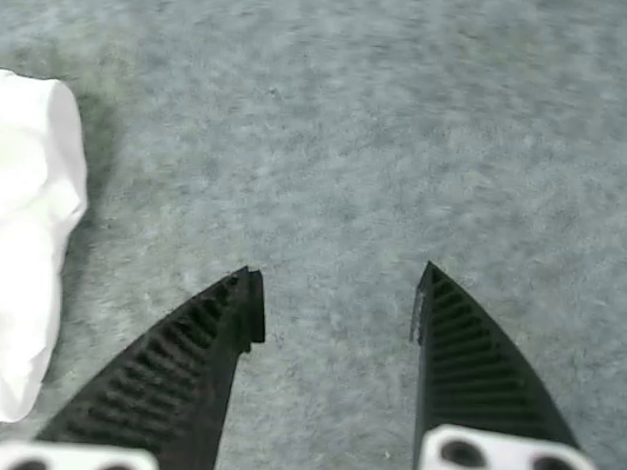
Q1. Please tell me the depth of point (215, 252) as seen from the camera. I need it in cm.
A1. around 22.2 cm

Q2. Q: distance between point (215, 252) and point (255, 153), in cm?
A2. around 4.4 cm

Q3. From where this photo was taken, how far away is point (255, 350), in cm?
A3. around 23.2 cm

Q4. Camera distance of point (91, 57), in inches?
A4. around 8.0 in

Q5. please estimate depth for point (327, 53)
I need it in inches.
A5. around 8.3 in

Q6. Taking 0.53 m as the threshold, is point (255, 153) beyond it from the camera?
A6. no

